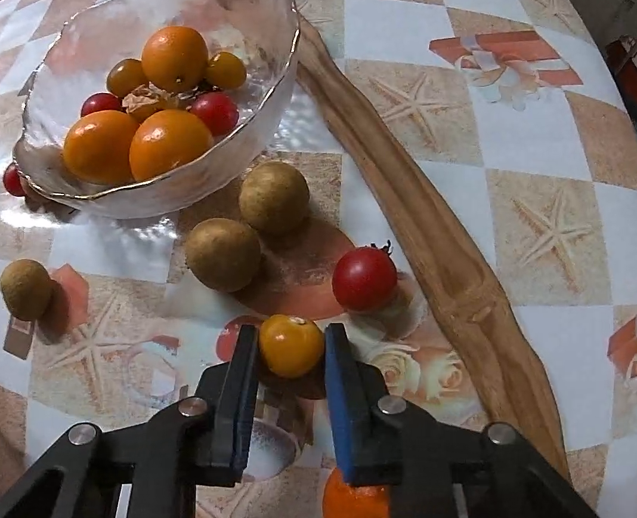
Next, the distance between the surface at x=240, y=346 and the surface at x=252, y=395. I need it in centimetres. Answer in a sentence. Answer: The segment joining the surface at x=240, y=346 and the surface at x=252, y=395 has a length of 1.8 cm.
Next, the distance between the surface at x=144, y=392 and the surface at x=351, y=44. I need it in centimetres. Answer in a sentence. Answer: The segment joining the surface at x=144, y=392 and the surface at x=351, y=44 has a length of 19.6 cm.
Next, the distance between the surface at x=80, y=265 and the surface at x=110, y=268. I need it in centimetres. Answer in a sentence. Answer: The segment joining the surface at x=80, y=265 and the surface at x=110, y=268 has a length of 1.7 cm.
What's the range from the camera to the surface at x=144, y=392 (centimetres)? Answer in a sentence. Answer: Looking through the camera, the surface at x=144, y=392 is about 12.3 cm away.
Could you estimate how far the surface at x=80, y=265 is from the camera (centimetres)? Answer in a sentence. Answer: The camera sees the surface at x=80, y=265 at a depth of 13.8 cm.
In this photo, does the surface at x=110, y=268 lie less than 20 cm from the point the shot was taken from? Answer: Yes.
